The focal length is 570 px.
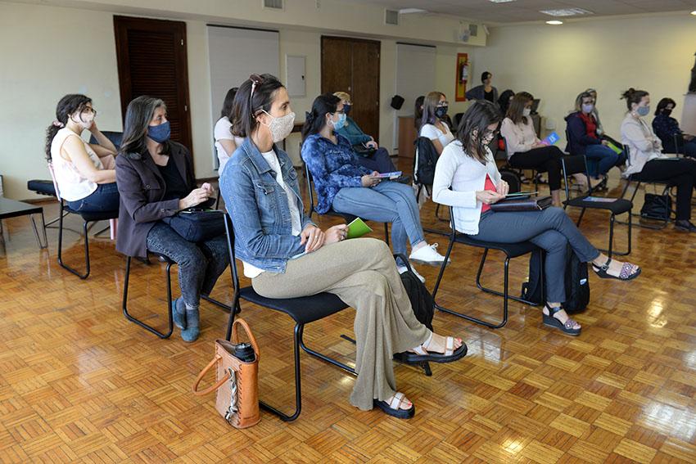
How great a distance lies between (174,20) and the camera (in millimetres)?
7309

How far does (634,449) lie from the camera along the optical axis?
217 cm

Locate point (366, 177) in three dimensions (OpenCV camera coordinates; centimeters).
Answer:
(12, -37, 383)

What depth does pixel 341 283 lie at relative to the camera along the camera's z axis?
231cm

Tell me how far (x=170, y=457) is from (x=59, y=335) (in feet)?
4.52

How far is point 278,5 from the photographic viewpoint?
7.76m

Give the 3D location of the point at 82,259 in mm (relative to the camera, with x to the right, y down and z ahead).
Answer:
(-2061, 210, 4441)

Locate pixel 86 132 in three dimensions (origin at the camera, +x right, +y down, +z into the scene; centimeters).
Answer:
(-321, -122, 704)

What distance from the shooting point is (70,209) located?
4094mm

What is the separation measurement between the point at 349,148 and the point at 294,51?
17.4 feet

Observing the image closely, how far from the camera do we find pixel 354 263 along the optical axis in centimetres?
227

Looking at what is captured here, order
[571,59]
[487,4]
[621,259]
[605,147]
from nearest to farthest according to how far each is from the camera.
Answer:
[621,259], [605,147], [487,4], [571,59]

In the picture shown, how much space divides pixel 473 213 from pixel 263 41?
6.12 metres

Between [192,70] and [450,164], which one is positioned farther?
[192,70]

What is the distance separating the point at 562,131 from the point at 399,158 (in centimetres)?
353

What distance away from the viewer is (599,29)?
1080 cm

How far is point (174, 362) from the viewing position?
111 inches

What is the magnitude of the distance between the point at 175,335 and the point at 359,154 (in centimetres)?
219

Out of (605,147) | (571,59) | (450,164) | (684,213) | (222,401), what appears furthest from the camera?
(571,59)

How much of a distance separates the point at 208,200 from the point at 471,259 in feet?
7.28

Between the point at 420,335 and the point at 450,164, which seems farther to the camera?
the point at 450,164

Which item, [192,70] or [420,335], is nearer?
[420,335]

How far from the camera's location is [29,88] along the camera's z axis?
630 cm
